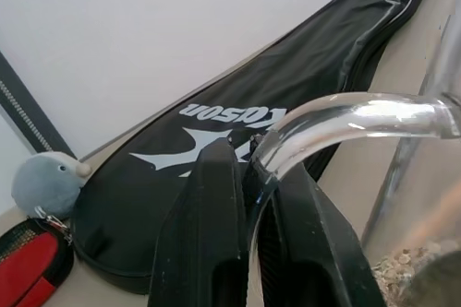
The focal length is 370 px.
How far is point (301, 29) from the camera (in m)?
0.490
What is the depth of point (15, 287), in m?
0.288
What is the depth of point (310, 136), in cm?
7.1
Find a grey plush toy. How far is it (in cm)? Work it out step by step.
Pixel: (49, 182)
Edge pixels: (31, 215), (63, 153)
Size in the image = sqrt((63 - 31)**2 + (215 - 153)**2) = 70 px
Real size ~ 6.7 cm
Depth = focal length * real size / size in the image = 370 * 6.7 / 70 = 35.4 cm
